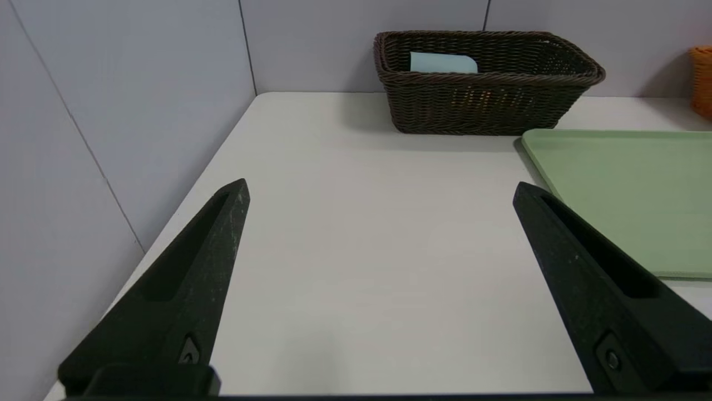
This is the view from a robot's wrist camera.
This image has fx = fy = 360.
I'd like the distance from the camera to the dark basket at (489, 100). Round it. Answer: 48 centimeters
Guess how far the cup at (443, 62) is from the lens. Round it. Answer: 55 centimeters
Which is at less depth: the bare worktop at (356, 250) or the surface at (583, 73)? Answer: the bare worktop at (356, 250)
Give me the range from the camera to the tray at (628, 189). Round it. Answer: 42 centimeters
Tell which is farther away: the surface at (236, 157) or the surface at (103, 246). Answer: the surface at (236, 157)
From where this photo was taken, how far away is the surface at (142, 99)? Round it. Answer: 36 centimeters
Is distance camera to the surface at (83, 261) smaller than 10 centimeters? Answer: no
